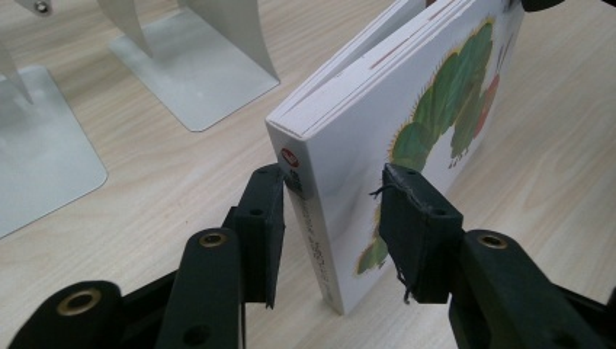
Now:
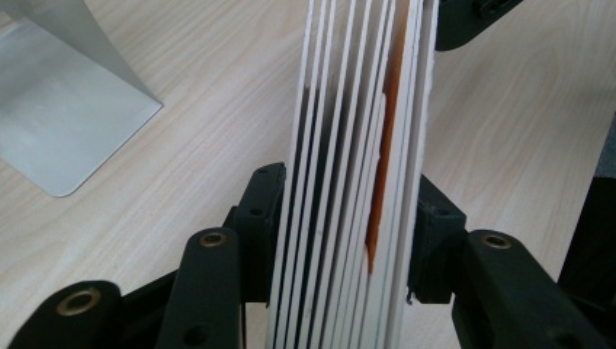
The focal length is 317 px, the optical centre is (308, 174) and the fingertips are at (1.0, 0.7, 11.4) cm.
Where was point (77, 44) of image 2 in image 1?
[224, 29]
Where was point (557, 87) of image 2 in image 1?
out of view
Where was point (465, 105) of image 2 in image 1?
[535, 128]
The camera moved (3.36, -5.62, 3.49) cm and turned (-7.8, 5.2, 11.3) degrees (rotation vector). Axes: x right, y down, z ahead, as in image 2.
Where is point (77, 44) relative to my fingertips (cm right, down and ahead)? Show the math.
Same point in image 1: (224, 29)
Lens distortion: small
Corrected for the turn = (224, 29) rotated by (7.8, -5.2, -11.3) degrees = (150, -8)
Parallax in x = 150 - 77 = 73 px
Pixels from centre = 150 - 308 = -158 px
Depth = (focal length * move right - pixels from centre * move ahead) / parallax = (317 * 3.36 - (-158) * 3.49) / 73 = (1065.12 - (-551.42)) / 73 = 1616.54 / 73 = 22.1 cm
Right of the camera ~ -16.3 cm
Down from the camera ~ -9.3 cm
Offset = (right, down, depth) - fingertips = (-16.3, -9.3, 22.1) - (1.0, 0.7, 11.4) = (-17.3, -10.0, 10.7) cm
Would the fingertips close on that exact spot? no
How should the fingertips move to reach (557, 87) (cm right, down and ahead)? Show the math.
Same point in image 1: out of view, so can't triangulate
Depth by eye ~ 24.7 cm
Right of the camera ~ 19.7 cm
Down from the camera ~ -6.9 cm
Offset = (right, down, depth) - fingertips = (19.7, -6.9, 24.7) - (1.0, 0.7, 11.4) = (18.7, -7.6, 13.3) cm
Would the fingertips close on that exact spot? no
